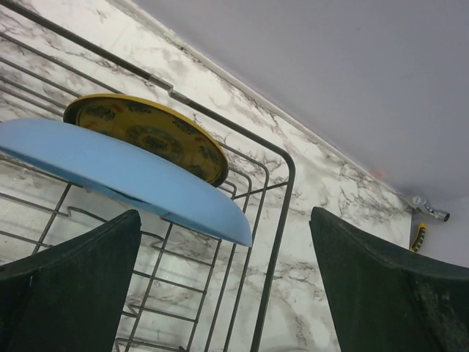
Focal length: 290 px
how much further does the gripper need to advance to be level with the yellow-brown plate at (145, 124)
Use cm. 10.8 centimeters.
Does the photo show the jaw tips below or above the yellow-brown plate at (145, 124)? Below.
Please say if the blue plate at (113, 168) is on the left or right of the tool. Left.
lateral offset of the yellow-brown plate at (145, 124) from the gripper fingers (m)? 0.069 meters left.
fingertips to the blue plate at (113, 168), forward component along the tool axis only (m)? 0.009 meters.
